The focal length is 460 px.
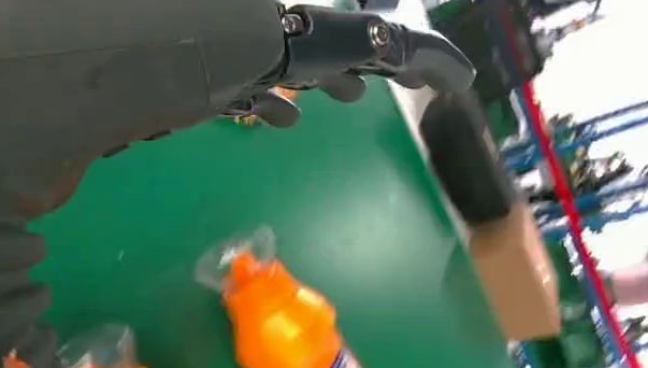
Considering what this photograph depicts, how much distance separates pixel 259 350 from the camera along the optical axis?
0.32 meters

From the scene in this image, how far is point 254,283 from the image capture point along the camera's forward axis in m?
0.32

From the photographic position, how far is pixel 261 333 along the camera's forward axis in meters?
0.32

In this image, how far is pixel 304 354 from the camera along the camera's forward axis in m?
0.32

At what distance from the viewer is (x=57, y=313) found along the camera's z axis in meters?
0.25

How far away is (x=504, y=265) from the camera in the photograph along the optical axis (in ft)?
2.81
